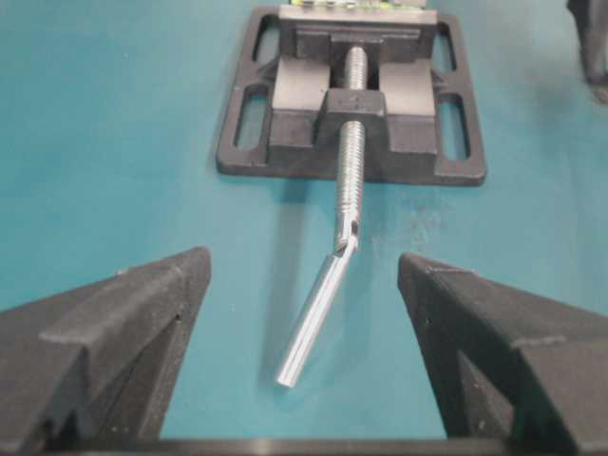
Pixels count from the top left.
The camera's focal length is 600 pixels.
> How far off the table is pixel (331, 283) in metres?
It's 0.035 metres up.
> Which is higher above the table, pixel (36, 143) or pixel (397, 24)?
It's pixel (397, 24).
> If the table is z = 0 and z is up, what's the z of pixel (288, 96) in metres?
Its height is 0.028 metres.
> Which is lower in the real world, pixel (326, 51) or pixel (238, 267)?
It's pixel (238, 267).
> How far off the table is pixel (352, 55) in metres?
Its height is 0.043 metres.
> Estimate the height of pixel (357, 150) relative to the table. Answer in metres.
Its height is 0.045 metres.
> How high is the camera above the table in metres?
It's 0.263 metres up.
